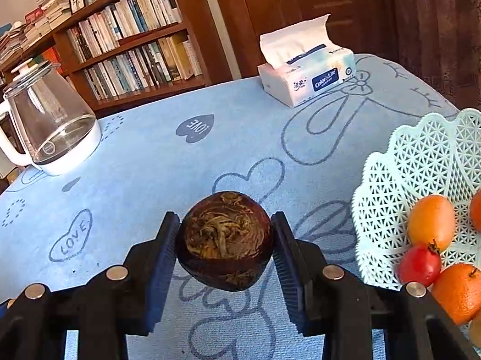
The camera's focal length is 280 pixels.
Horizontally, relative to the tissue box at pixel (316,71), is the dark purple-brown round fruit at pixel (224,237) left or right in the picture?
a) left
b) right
a)
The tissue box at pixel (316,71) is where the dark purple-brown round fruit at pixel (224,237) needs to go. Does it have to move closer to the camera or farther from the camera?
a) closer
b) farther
b)
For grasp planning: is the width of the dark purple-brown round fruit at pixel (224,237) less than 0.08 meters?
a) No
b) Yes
b)
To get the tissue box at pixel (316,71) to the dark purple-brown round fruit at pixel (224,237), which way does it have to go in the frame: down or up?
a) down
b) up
a)
